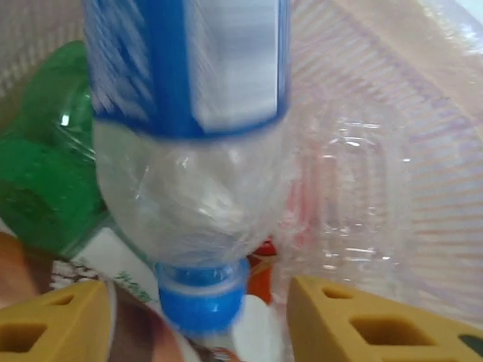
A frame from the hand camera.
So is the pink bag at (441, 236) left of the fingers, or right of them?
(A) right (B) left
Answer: (A)
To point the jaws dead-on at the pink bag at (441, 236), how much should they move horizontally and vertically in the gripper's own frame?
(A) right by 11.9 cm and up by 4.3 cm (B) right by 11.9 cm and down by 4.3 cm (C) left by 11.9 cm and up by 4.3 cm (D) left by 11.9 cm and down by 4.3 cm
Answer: (B)
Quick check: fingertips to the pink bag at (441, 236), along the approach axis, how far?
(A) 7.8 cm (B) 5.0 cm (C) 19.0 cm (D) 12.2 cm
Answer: (A)
